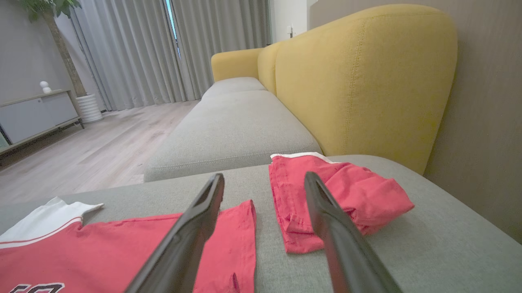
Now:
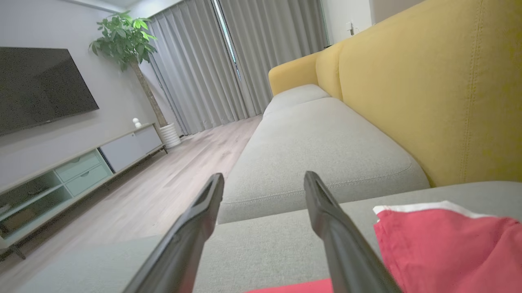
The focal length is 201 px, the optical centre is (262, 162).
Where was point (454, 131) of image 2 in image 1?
[340, 119]
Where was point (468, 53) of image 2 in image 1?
[352, 61]
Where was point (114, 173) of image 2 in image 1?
[10, 144]
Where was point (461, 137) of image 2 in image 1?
[344, 123]
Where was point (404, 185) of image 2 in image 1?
hidden
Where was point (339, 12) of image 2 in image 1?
[283, 15]
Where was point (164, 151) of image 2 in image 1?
[80, 126]
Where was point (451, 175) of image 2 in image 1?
[337, 152]
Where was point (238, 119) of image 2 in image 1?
[174, 100]
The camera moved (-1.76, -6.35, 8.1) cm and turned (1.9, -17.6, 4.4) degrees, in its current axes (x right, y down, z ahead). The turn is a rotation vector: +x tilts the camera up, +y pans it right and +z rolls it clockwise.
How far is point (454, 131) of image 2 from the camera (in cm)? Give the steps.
Same point in image 1: (340, 119)
Lens distortion: too large to triangulate
Depth by eye ≈ 39.0 cm
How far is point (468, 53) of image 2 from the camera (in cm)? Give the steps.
Same point in image 1: (352, 61)
Lens distortion: too large to triangulate
Depth by eye ≈ 32.6 cm
